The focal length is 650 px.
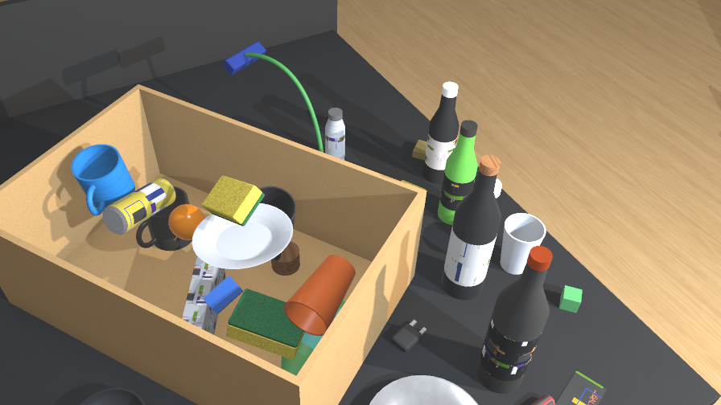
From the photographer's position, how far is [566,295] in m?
1.150

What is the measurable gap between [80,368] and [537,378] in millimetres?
746

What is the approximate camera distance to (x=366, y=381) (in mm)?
1050

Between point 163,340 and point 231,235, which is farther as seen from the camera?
point 231,235

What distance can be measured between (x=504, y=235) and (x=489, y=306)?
0.429 feet

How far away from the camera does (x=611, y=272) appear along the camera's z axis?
2.113 meters

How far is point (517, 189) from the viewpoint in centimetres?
238.1

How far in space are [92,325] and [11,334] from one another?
192 mm

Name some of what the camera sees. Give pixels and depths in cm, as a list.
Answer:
- sponge [233,200]: 103.6 cm
- block [570,299]: 114.4 cm
- cup [516,247]: 115.9 cm

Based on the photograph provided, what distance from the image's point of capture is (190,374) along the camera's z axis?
0.946 m

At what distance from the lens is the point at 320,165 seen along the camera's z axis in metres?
1.122

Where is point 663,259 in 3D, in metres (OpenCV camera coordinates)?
(1.012, 0.190, 2.163)

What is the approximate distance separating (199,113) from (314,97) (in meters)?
0.457

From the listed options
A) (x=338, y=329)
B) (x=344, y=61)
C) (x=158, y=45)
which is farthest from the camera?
(x=344, y=61)

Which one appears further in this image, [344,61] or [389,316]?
[344,61]

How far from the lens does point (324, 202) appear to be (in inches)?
46.43

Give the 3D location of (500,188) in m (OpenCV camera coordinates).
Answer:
(0.293, -0.030, 1.357)

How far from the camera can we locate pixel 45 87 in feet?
4.924
